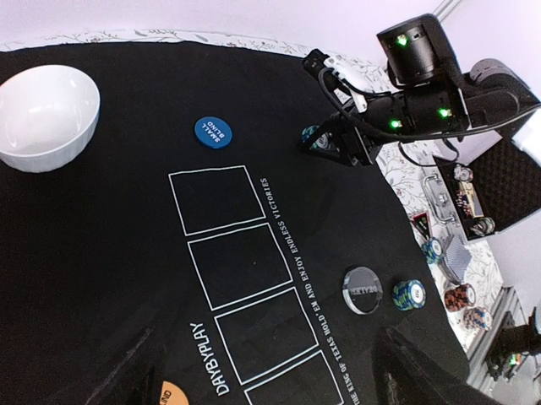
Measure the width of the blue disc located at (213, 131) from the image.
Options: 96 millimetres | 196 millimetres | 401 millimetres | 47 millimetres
47 millimetres

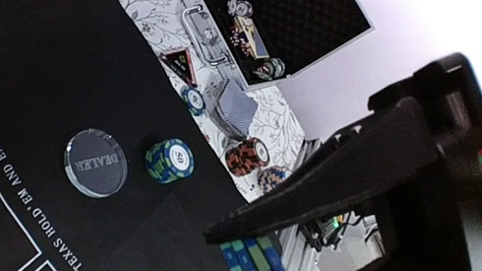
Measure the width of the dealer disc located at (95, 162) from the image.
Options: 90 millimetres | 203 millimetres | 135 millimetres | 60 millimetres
60 millimetres

